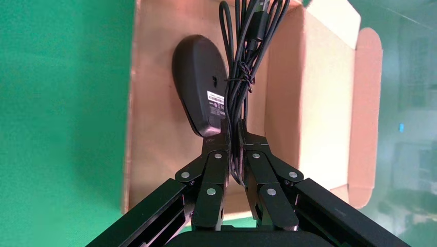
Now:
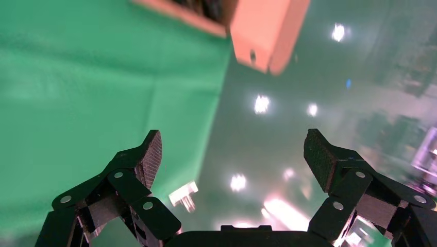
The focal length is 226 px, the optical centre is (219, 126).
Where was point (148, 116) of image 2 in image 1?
out of view
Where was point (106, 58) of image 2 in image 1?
out of view
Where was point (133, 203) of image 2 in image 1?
on the gripper
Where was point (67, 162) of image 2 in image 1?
out of view
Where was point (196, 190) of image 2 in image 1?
out of view
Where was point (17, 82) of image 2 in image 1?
out of view
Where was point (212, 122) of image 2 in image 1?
out of view
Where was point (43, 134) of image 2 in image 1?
out of view
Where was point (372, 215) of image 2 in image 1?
on the gripper
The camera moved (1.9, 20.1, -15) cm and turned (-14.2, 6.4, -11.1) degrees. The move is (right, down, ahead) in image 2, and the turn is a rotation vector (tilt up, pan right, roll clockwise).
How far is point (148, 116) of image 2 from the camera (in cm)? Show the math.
Same point in image 1: out of view, so can't triangulate
Estimated depth ~ 43.3 cm
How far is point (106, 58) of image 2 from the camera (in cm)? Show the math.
Same point in image 1: out of view, so can't triangulate
Estimated depth ~ 36.0 cm
